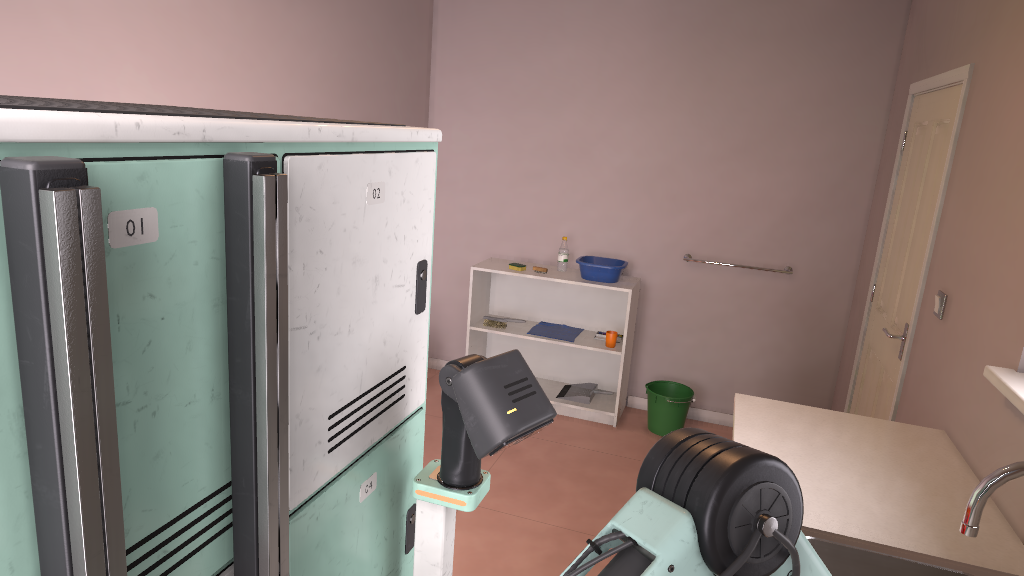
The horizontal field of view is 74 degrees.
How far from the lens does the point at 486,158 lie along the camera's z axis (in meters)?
4.38

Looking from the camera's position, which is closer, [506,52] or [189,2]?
[189,2]

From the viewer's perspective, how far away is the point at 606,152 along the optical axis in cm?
412.3

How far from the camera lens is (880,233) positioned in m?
3.32

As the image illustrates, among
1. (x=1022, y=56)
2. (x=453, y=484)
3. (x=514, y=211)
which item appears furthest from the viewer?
(x=514, y=211)

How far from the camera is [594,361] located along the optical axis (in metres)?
4.40

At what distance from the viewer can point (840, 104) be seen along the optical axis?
367.1 cm

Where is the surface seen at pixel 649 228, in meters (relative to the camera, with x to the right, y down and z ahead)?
(0.842, -0.364, 4.133)

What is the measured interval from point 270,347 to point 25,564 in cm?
17.3

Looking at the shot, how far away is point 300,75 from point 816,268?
2.96 metres

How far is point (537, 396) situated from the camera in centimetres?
67.6

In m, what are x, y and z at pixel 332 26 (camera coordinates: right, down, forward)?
(-0.879, -1.281, 3.307)

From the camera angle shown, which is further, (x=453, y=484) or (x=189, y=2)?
(x=189, y=2)

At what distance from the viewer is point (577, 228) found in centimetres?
427.7

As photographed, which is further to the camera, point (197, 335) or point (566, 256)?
point (566, 256)

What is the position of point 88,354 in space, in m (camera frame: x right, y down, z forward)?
(-0.203, 0.032, 0.324)

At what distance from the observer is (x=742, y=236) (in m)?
3.97

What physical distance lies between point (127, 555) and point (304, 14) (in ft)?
10.24

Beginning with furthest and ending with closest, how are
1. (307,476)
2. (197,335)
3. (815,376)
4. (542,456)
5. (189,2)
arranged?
(815,376) > (542,456) > (189,2) > (307,476) > (197,335)

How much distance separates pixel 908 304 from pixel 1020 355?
44.91 inches

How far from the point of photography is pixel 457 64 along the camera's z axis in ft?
14.14

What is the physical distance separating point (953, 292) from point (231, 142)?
2.39 m

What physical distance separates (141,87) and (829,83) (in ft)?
10.88
